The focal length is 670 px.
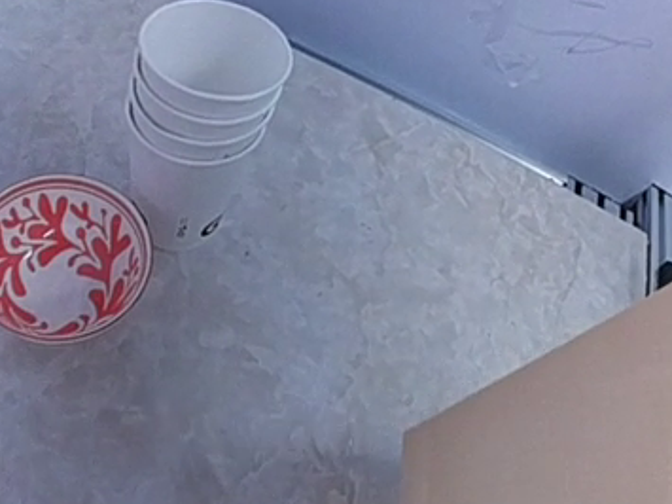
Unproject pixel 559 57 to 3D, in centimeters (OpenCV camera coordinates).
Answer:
(22.2, -19.8, 63.2)

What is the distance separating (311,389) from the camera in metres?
0.437

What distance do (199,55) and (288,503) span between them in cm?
26.9

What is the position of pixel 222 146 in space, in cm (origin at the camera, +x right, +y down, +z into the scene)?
(-6.4, -5.8, 36.9)

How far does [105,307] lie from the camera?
16.02 inches

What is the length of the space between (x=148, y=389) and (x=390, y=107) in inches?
14.07

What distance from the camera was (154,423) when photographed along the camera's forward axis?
1.286 feet

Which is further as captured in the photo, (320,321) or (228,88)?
(320,321)

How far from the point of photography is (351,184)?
0.552m

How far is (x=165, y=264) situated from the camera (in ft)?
1.500

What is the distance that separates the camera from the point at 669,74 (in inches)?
23.49

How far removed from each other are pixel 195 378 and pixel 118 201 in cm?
12.1

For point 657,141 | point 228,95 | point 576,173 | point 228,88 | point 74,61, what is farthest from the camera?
point 576,173

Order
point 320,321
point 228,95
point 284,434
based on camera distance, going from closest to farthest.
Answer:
point 228,95 < point 284,434 < point 320,321

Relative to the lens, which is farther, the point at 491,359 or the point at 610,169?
the point at 610,169

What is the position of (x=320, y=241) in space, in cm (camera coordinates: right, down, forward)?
(-1.2, -0.8, 50.9)

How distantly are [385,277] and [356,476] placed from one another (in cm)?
16.0

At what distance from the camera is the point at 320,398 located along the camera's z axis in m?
0.436

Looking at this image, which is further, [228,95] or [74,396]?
[74,396]

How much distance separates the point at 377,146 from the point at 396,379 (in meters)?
0.223

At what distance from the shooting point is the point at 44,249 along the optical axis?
1.356ft

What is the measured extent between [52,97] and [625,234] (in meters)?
0.551

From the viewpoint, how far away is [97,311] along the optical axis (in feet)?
1.328
